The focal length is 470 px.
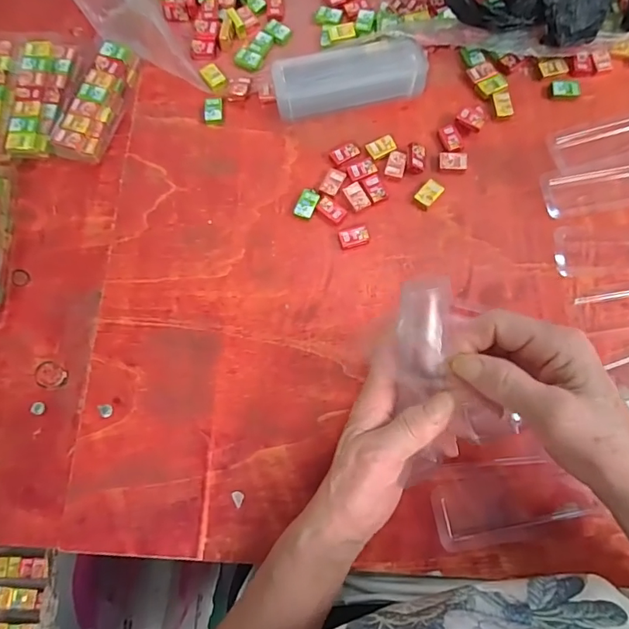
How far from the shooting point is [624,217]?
424 millimetres

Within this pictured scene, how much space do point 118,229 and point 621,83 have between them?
19.86 inches

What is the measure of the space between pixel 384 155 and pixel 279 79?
0.392 ft

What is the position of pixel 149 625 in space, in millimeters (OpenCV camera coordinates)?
(-235, 443, 668)

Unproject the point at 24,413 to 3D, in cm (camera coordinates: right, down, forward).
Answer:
(-24.4, 8.3, 39.4)

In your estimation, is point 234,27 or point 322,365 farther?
point 234,27

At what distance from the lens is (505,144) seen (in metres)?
0.44

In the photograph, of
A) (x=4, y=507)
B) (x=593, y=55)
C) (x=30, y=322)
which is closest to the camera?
(x=4, y=507)

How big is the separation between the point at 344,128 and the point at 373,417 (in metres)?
0.29

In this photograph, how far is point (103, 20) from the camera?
46.4cm

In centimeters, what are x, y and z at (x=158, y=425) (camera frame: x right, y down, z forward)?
(-12.9, 9.1, 38.5)

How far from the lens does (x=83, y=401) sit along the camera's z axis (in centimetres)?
39.6

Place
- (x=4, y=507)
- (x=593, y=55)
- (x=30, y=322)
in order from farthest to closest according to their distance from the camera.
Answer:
(x=593, y=55) → (x=30, y=322) → (x=4, y=507)

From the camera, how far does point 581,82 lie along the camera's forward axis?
0.45 m

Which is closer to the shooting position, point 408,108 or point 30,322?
point 30,322

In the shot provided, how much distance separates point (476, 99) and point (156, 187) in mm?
320

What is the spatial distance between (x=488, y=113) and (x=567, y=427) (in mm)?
335

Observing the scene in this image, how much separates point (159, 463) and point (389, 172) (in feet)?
1.06

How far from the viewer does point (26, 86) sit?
45.0 cm

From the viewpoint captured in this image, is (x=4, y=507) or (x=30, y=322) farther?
(x=30, y=322)

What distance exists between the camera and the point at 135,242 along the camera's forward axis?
0.43 m

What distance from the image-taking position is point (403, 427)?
0.912ft

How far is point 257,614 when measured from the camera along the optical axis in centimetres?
29.7
